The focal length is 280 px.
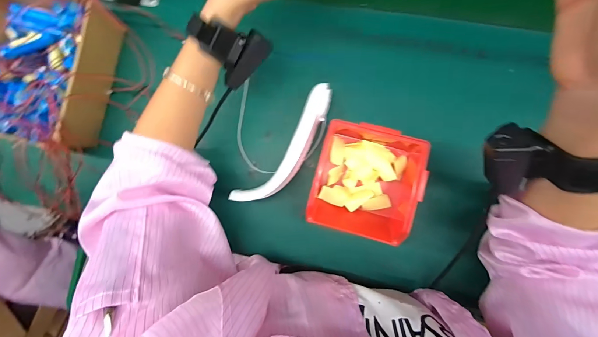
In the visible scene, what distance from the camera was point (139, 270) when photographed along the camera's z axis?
21.4 cm

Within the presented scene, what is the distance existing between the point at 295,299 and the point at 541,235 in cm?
25.2

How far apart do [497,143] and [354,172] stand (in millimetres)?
181

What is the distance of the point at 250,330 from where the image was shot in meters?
0.203

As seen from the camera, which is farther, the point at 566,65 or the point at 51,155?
the point at 51,155

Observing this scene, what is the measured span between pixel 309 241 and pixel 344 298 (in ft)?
0.387

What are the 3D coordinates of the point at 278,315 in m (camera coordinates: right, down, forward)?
(-0.018, 0.132, 0.251)

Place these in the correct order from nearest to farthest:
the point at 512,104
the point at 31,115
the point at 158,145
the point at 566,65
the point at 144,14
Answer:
the point at 566,65, the point at 158,145, the point at 512,104, the point at 31,115, the point at 144,14

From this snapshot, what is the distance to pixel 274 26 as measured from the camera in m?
0.419

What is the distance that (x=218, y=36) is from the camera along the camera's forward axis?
0.279 meters

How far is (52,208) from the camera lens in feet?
1.449

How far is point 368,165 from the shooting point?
385 mm

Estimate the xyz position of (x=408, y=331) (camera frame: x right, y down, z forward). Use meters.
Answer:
(0.102, 0.152, 0.261)

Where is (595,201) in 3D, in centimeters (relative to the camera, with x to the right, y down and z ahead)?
(24.6, 2.8, 23.3)

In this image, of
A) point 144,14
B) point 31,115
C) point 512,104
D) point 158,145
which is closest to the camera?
point 158,145

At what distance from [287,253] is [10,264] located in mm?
615

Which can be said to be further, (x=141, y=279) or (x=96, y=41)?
(x=96, y=41)

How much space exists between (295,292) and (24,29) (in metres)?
0.564

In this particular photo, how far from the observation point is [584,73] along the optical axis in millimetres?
184

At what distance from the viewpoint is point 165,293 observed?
0.683 feet

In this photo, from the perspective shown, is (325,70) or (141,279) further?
(325,70)

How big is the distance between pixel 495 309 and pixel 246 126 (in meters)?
0.378

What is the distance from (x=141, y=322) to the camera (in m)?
0.189
